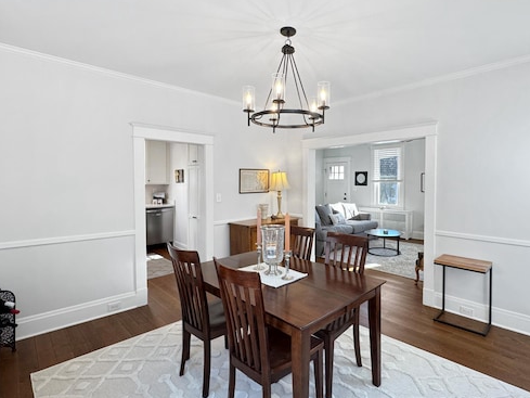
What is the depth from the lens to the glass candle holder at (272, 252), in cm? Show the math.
Opposite edges: (272, 224), (272, 274)
Actual size across the line of sight ≈ 36.7 cm
Size in pixels = 274 - 224 = 50 px
Focal length ≈ 310 px
Depth = focal length · actual size / size in pixels = 310 · 36.7 / 50 = 227.5 cm
